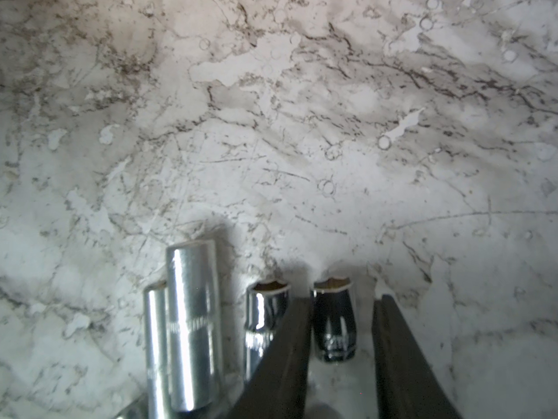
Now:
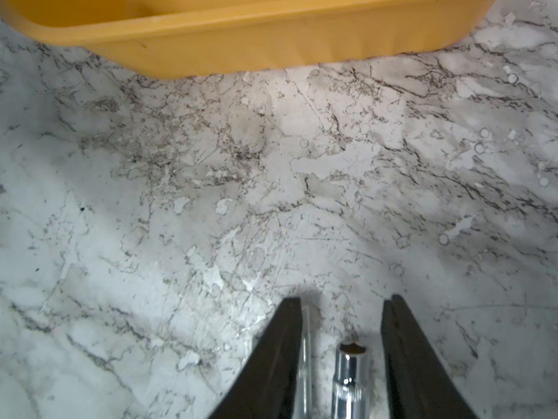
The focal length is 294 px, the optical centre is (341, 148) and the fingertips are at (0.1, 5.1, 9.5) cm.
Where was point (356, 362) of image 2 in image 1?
[270, 302]
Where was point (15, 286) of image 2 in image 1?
out of view
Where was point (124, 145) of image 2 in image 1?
out of view
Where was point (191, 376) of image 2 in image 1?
[81, 343]
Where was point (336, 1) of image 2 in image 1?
out of view
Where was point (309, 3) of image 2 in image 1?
out of view
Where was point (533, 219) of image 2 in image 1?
[496, 104]
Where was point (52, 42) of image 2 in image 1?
out of view
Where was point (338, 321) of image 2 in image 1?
[256, 258]
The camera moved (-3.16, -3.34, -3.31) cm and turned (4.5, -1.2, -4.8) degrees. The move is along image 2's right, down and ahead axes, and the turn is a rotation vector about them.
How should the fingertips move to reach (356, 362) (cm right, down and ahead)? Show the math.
Same point in image 1: (270, 302)
Lens distortion: small
With the camera's turn undone = (270, 302) rotated by (-4.5, 1.2, 4.8) degrees = (259, 325)
Shift in x = 259 - 356 = -97 px
Pixels from centre = 259 - 341 = -82 px
Depth = (focal length · move right - pixels from centre · move ahead) / shift = (294 · (-3.16) - (-82) · (-3.31)) / (-97) = (-929.04 - 271.42) / (-97) = -1200.46 / (-97) = 12.4 cm
Right of the camera ≈ 0.6 cm
Down from the camera ≈ 8.4 cm
From the fingertips = (right, down, depth) - fingertips = (0.6, 8.4, 12.4) - (0.1, 5.1, 9.5) = (0.5, 3.3, 2.9) cm
Between the fingers? no
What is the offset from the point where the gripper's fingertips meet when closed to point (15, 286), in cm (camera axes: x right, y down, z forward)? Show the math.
Same point in image 1: out of view, so can't triangulate
Depth ≈ 16.6 cm
Right of the camera ≈ -18.4 cm
Down from the camera ≈ 7.3 cm
From the fingertips = (right, down, depth) - fingertips = (-18.4, 7.3, 16.6) - (0.1, 5.1, 9.5) = (-18.5, 2.2, 7.1) cm
Between the fingers? no
